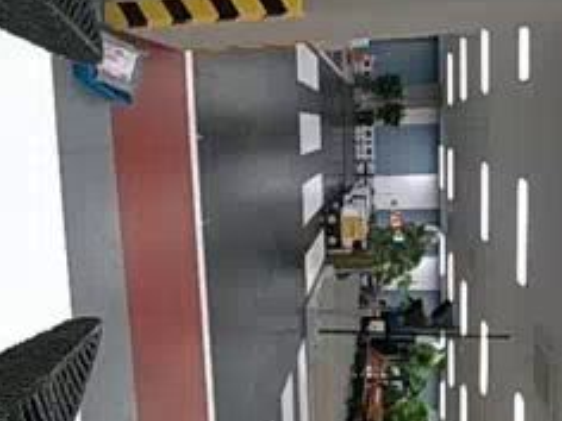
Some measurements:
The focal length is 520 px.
### Between the spot at <1, 248> and the spot at <217, 91>, what's the distance (meters)? A rough figure will do.
3.3 metres.

### Range to the spot at <1, 248> (meters)? A rough figure will do.
0.4 metres.

### how far is it the spot at <527, 136> to the spot at <510, 217>
In meters, please. A rough figure will do.
1.3 metres.

### I'd like the distance from the camera to the spot at <146, 374>. In meters, please. A rough figure will do.
2.5 metres.

### Camera-to-spot at <527, 136> range (meters)? A rough figure will do.
5.8 metres.

